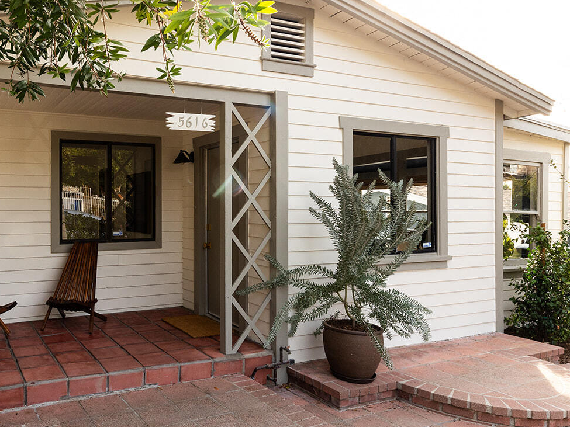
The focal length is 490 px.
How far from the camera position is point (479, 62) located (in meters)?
5.23

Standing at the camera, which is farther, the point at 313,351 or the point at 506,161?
the point at 506,161

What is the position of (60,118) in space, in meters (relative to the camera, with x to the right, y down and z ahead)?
(-2.58, -1.10, 5.38)

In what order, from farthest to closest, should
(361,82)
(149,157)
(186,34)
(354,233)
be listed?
(149,157), (361,82), (354,233), (186,34)

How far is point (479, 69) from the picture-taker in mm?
5288

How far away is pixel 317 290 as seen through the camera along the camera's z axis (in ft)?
13.4

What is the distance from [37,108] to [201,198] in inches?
82.5

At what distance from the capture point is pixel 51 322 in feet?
17.0

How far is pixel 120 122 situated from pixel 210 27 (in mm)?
4159

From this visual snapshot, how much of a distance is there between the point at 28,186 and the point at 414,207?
13.3 ft

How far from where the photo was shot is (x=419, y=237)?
4.17 metres

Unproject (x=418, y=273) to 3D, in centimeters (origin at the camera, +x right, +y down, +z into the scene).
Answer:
(136, 62, 533)

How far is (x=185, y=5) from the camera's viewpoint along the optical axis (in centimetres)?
364

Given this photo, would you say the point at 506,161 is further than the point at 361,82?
Yes

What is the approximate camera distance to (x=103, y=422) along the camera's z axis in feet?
10.3

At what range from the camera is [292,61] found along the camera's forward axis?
14.9 feet

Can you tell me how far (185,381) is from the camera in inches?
155

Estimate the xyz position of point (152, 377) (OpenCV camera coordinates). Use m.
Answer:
(-1.06, 1.30, 3.80)

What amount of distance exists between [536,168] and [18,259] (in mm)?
6753

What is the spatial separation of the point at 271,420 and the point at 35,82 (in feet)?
9.73

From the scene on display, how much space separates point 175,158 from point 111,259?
152 cm

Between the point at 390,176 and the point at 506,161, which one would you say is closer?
the point at 390,176

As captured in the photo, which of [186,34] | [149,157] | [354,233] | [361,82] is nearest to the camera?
[186,34]
